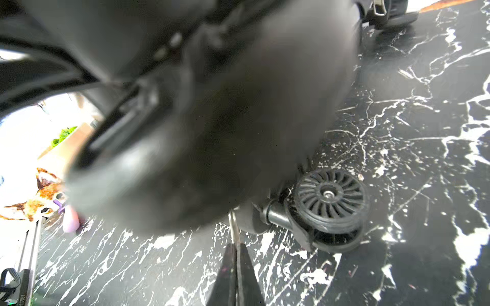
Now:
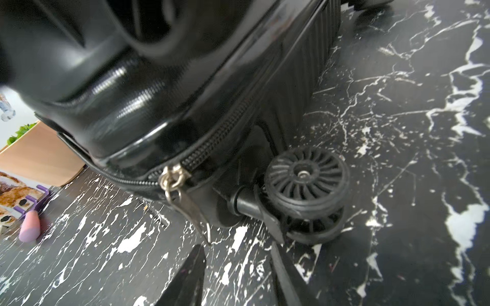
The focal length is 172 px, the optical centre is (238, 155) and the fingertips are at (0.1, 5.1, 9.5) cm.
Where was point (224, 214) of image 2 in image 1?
[257, 223]
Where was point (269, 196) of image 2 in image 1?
[298, 210]
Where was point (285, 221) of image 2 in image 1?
[312, 233]
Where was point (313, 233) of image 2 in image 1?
[335, 244]
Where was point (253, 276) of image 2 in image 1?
[281, 276]
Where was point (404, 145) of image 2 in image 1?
[419, 169]
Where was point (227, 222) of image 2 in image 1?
[259, 230]
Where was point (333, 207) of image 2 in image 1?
[355, 225]
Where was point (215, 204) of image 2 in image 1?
[251, 215]
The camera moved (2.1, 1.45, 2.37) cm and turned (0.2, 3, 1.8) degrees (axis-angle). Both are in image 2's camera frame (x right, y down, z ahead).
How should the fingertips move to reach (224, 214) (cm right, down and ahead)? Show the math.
Same point in image 1: (257, 223)
Lens distortion: small
Corrected for the turn = (257, 223) rotated by (-0.2, -3, -1.8) degrees = (250, 223)
Parallax in x = 250 - 224 = 26 px
Pixels from centre = 250 - 238 = 12 px
Depth = (focal length * move right - pixels from centre * move ahead) / parallax = (172 * 2.1 - 12 * 2.37) / 26 = (361.2 - 28.44) / 26 = 332.76 / 26 = 12.8 cm
Right of the camera ~ -1.0 cm
Down from the camera ~ 4.1 cm
From the fingertips = (right, down, depth) - fingertips = (-1.0, 4.1, 12.8) - (0.1, 5.1, 9.5) = (-1.1, -1.0, 3.3) cm
Would the fingertips close on that exact spot? no
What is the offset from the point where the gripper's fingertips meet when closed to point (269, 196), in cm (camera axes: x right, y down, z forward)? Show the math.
Same point in image 1: (298, 210)
Lens distortion: small
Corrected for the turn = (298, 210) rotated by (-0.2, -3, -1.8) degrees = (290, 208)
Parallax in x = 290 - 269 = 21 px
Pixels from centre = 290 - 238 = 52 px
Depth = (focal length * move right - pixels from centre * move ahead) / parallax = (172 * 2.1 - 52 * 2.37) / 21 = (361.2 - 123.24) / 21 = 237.96 / 21 = 11.3 cm
Right of the camera ~ 2.0 cm
Down from the camera ~ 2.5 cm
From the fingertips = (right, down, depth) - fingertips = (2.0, 2.5, 11.3) - (0.1, 5.1, 9.5) = (1.9, -2.6, 1.8) cm
Would the fingertips close on that exact spot? no
